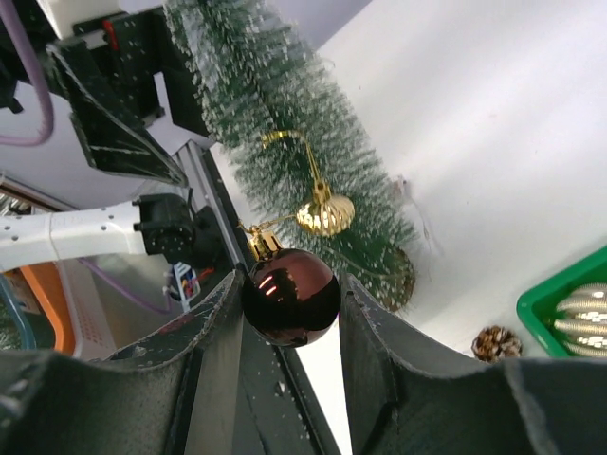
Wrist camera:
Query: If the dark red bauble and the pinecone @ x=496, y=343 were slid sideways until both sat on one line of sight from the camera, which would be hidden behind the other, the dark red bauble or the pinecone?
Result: the pinecone
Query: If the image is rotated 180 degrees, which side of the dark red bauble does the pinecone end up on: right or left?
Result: left
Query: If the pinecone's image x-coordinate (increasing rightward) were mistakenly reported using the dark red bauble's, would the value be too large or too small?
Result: too small
